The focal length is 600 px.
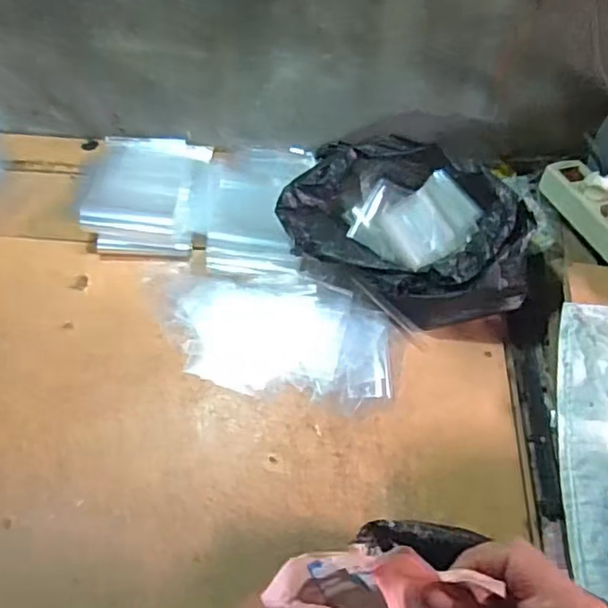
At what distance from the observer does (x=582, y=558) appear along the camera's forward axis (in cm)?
55.8

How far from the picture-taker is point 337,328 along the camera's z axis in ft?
2.33

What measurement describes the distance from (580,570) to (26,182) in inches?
31.46

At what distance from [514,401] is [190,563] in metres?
0.39

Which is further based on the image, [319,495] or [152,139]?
[152,139]

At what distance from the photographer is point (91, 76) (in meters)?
0.79

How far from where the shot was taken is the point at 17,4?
0.70 m

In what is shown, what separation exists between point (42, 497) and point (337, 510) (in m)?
0.29

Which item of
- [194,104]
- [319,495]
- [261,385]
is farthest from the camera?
[194,104]

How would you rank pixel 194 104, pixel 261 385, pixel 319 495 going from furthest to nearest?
pixel 194 104 > pixel 261 385 > pixel 319 495

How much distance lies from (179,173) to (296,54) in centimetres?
22.7

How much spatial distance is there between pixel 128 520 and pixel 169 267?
1.020 feet

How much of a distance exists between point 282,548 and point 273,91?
1.805 ft

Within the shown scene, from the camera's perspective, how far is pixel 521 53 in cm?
69.1

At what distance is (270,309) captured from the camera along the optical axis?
2.395ft

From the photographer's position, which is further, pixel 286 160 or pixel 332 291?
pixel 286 160

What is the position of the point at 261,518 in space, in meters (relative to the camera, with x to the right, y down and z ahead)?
(-0.042, 0.213, 0.597)

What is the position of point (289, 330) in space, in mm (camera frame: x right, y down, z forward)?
(-18, 31, 716)

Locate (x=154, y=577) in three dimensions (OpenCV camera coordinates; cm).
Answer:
(-13.9, 25.4, 55.9)

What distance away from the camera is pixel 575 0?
2.055 ft

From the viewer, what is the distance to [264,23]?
2.275 feet

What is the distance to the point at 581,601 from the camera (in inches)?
11.59

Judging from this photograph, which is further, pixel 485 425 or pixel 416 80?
pixel 416 80
